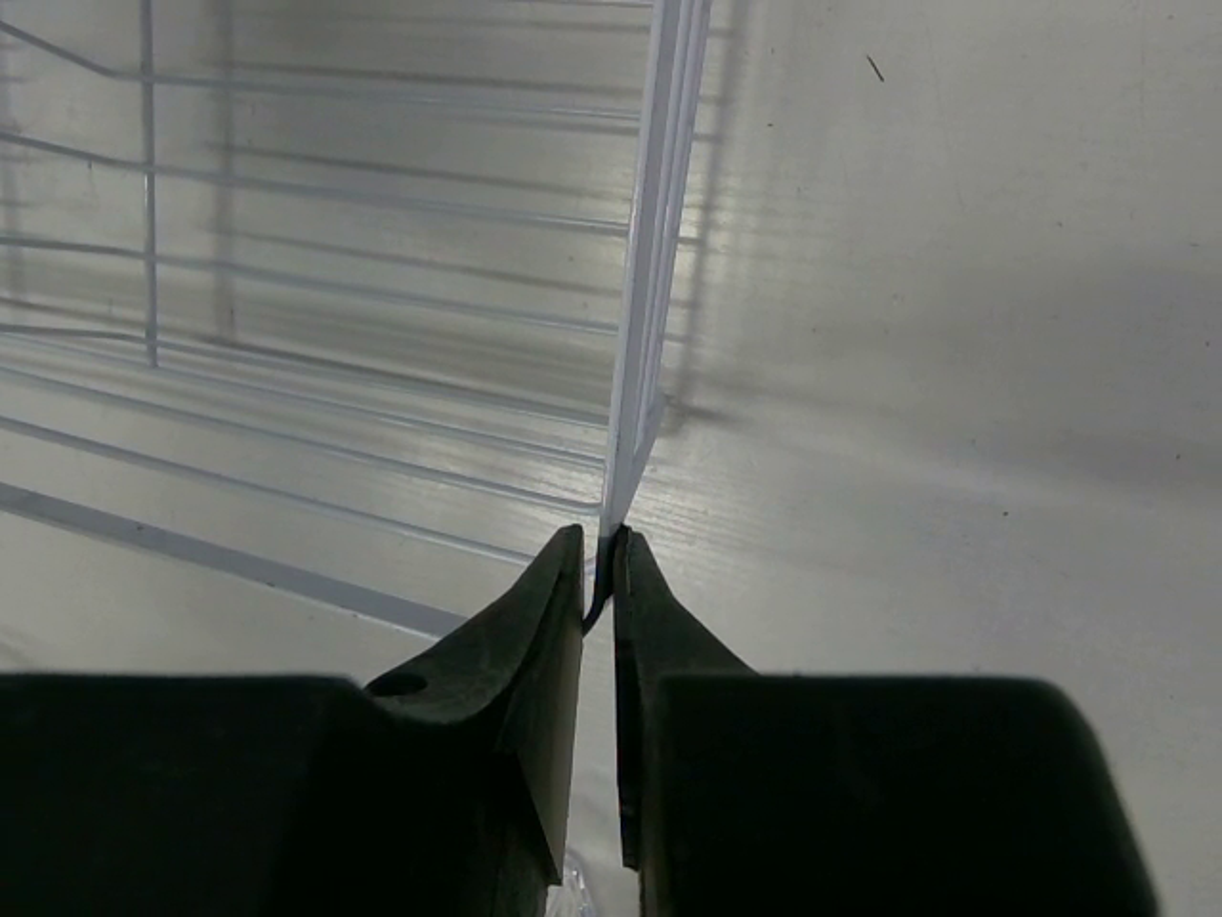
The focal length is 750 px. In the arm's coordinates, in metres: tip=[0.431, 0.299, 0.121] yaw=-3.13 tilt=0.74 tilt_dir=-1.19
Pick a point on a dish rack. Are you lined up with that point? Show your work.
Dish rack: pixel (337, 256)
Going straight down, the gripper lands at: (713, 451)
Error right in the picture ≈ -0.141 m
Error up in the picture ≈ 0.065 m
Picture right, in the arm's axes = (cos(yaw), sin(yaw)) = (cos(-3.13), sin(-3.13)) = (-1.000, -0.012)
Picture up, in the arm's axes = (-sin(yaw), cos(yaw)) = (0.012, -1.000)
Move = error right * picture right + error up * picture up = -0.141 * (-1.000, -0.012) + 0.065 * (0.012, -1.000) = (0.142, -0.063) m
Goal = tip + move = (0.431, 0.299) + (0.142, -0.063) = (0.573, 0.236) m
Length of the move = sqrt(0.142^2 + (-0.063)^2) = 0.155 m
Lined up (within 0.02 m)? 0.155 >= 0.02, so no
